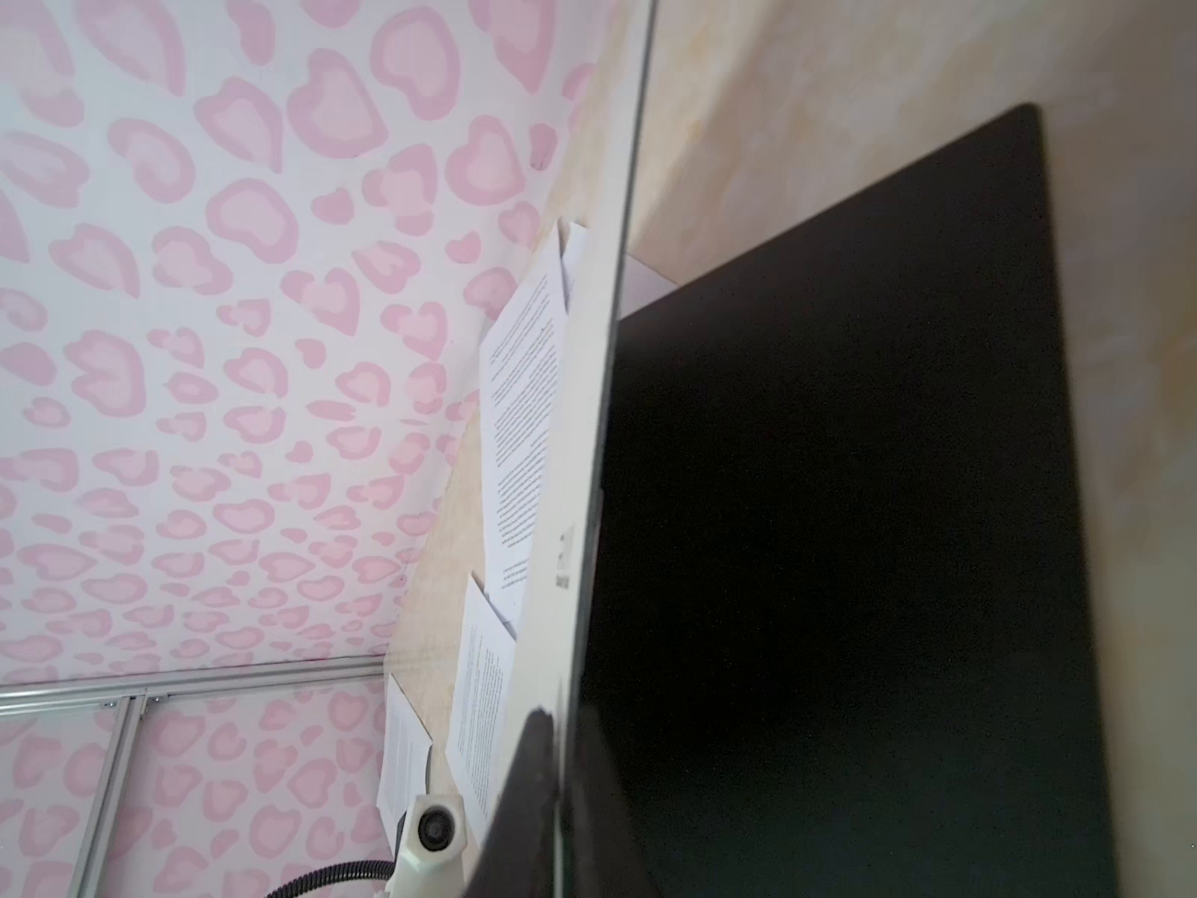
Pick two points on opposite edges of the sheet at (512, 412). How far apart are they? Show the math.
Physical size ≈ 30.9 cm
Endpoints: (489, 596), (532, 266)
Size in the image = √((532 - 489)² + (596 - 266)²) = 333 px
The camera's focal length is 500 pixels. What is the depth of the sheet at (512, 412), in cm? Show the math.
Depth = focal length × physical size / size in the image = 500 × 30.9 / 333 = 46.4 cm
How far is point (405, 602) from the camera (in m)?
0.84
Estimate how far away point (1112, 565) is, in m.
0.13
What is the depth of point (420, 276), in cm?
52.8
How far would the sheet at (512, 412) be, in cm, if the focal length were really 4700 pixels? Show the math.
Depth = focal length × physical size / size in the image = 4700 × 30.9 / 333 = 436.1 cm
